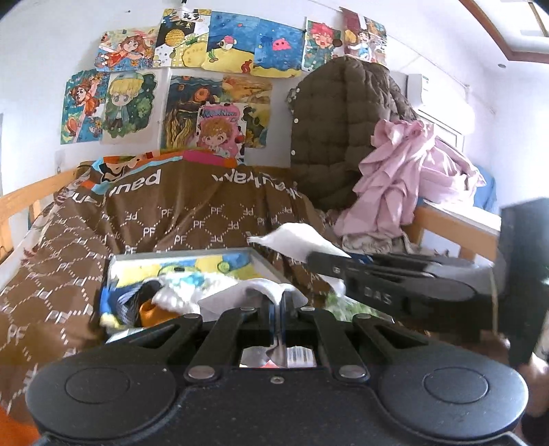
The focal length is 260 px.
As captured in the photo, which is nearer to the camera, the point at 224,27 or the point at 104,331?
the point at 104,331

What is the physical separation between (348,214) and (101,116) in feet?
3.933

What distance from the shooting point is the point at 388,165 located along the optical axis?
2.318 ft

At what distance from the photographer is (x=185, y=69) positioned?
0.997 meters

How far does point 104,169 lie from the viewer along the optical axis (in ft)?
2.826

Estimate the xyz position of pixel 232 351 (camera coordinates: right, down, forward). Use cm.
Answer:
(-1.4, 3.5, 7.2)

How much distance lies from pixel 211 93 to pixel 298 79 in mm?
474

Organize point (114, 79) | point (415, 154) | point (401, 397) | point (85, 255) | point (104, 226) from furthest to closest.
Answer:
point (114, 79) → point (415, 154) → point (104, 226) → point (85, 255) → point (401, 397)

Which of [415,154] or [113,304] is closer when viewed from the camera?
[113,304]

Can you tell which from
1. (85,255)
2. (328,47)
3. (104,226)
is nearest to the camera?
(85,255)

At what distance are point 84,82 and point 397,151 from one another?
56.14 inches

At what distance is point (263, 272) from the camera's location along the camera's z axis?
0.609 meters

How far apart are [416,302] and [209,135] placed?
1.231 m

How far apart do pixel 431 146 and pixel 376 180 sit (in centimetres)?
26.6

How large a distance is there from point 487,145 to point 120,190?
3177 mm

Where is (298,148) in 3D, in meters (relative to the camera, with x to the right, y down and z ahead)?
(0.083, -0.372, 1.038)

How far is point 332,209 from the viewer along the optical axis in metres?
0.956

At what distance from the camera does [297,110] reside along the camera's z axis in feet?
3.309

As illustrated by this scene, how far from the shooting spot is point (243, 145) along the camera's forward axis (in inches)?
48.51

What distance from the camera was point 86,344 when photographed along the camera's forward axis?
0.265 m

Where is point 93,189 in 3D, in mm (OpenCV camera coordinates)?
(-680, -177, 758)

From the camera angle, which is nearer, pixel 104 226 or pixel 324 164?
pixel 104 226

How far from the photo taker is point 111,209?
0.632m
